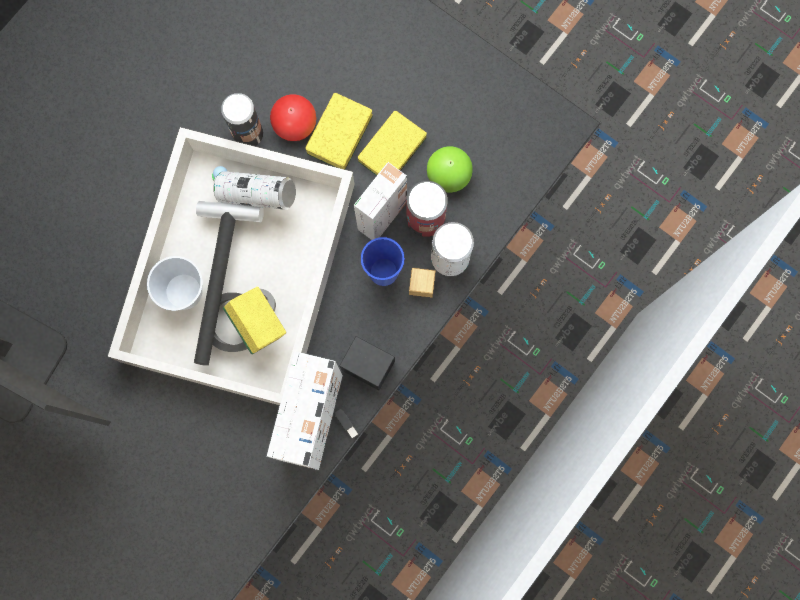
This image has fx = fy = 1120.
The sponge @ [339, 131] has a width of 8 cm.
Along the camera's viewing axis, the box @ [381, 202] is 177 cm out.
Taking its longest dimension, the sponge @ [339, 131] measures about 12 cm.
Relative to the camera, the sponge @ [339, 131] sits at a depth of 192 cm.
